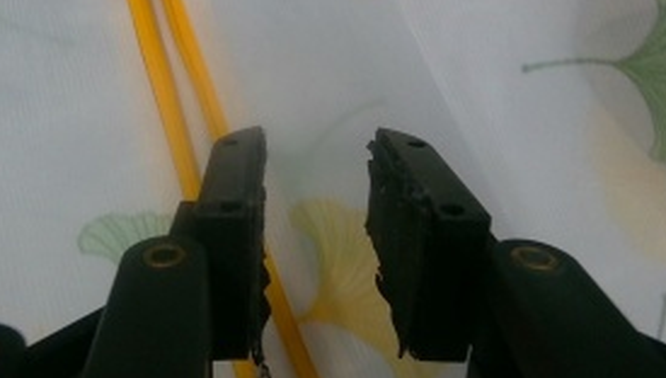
From the lens, the spot at pixel (250,88) is about 15.8 centimetres away.
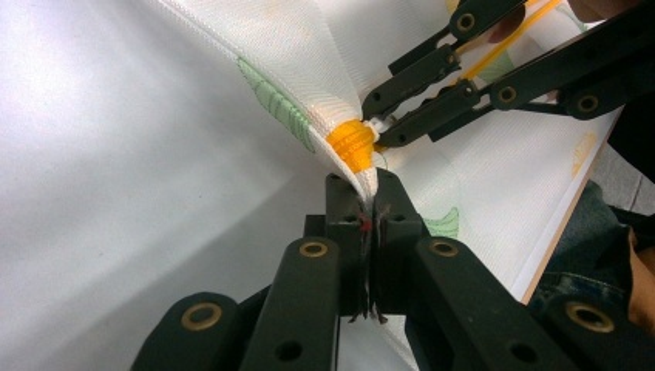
From the lens, the spot at pixel (79,33) is about 11.9 centimetres away.
